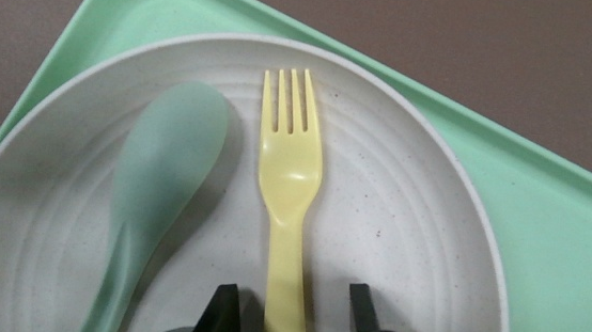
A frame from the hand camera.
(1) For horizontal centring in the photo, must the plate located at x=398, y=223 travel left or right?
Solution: left
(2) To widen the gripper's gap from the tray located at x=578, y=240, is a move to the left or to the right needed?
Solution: left
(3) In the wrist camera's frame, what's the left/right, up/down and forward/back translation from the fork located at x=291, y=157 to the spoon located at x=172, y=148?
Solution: 1.6in to the left; 0.1in up; 0.5in back
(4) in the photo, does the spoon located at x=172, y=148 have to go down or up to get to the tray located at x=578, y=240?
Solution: down
